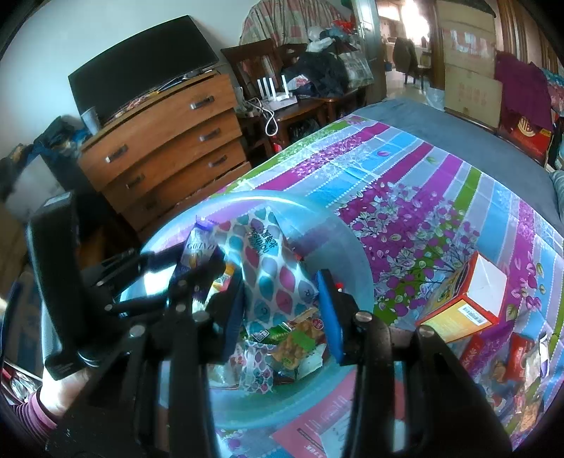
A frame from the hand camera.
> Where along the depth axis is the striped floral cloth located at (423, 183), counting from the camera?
Approx. 18.1 inches.
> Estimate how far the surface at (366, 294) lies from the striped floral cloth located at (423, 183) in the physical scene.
Approx. 16.3 inches.
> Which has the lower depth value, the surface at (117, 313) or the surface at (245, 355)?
The surface at (117, 313).
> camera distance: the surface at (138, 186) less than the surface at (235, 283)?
No.
